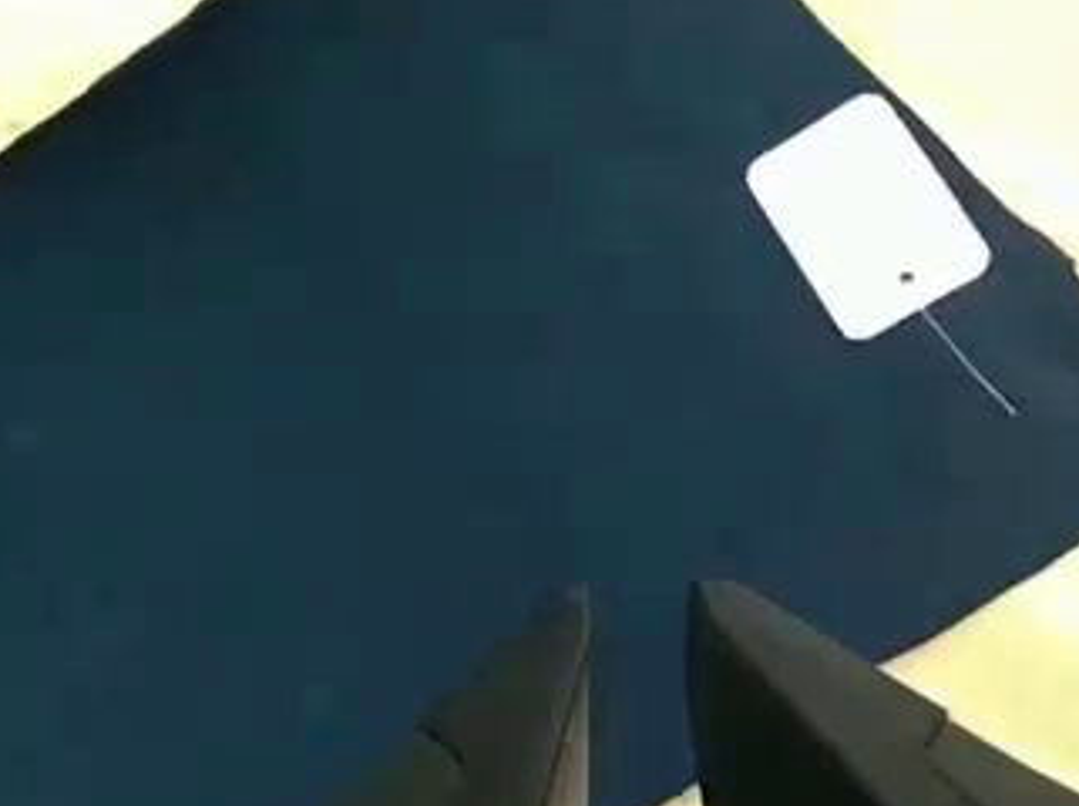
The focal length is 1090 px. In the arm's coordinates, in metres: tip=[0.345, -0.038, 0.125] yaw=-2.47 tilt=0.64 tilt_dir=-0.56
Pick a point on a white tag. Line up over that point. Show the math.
White tag: pixel (868, 213)
Going straight down, the gripper lands at: (734, 672)
Error right in the picture ~ 0.035 m
Error up in the picture ~ 0.102 m
Picture right, in the arm's axes = (cos(yaw), sin(yaw)) = (cos(-2.47), sin(-2.47)) = (-0.783, -0.622)
Picture up, in the arm's axes = (-sin(yaw), cos(yaw)) = (0.622, -0.783)
Move = error right * picture right + error up * picture up = 0.035 * (-0.783, -0.622) + 0.102 * (0.622, -0.783) = (0.036, -0.102) m
Target = tip + move = (0.345, -0.038) + (0.036, -0.102) = (0.381, -0.140) m
Length of the move = sqrt(0.036**2 + (-0.102)**2) = 0.108 m
Lined up to begin with (within 0.02 m)? 0.108 >= 0.02, so no
